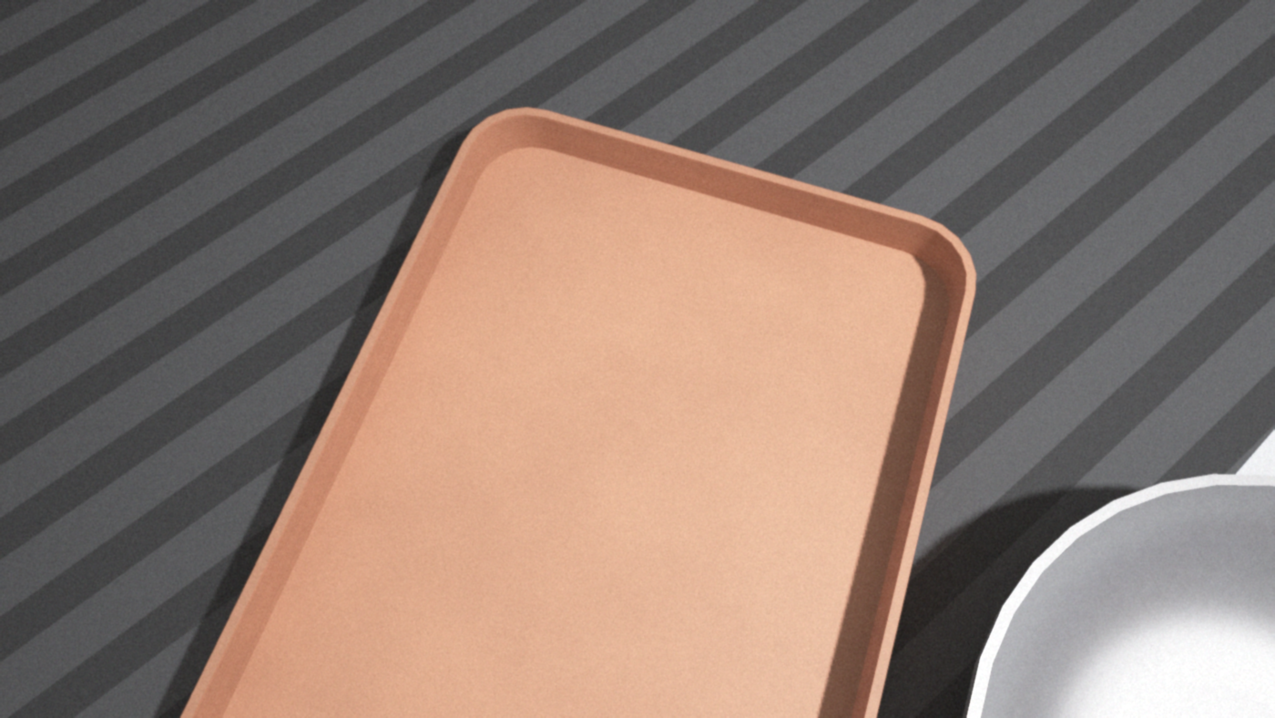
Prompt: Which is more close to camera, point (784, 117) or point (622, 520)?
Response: point (622, 520)

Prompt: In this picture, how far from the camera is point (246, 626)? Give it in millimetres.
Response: 289 mm

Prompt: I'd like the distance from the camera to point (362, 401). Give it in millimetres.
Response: 322 mm

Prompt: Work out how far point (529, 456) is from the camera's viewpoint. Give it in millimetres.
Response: 323 mm

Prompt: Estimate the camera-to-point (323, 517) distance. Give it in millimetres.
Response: 315 mm

